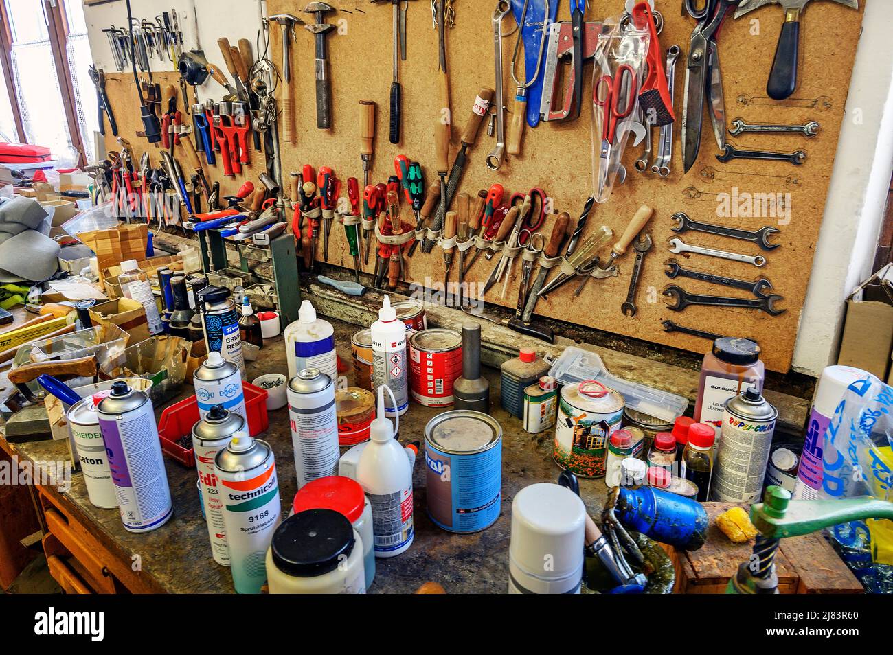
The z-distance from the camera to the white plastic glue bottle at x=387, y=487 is 33.6 inches.
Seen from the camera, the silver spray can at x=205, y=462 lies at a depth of 34.3 inches.
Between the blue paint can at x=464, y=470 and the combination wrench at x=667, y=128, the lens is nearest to the blue paint can.
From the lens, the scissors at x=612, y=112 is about 43.5 inches away.
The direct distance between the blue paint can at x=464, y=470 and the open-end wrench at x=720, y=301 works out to 20.5 inches.
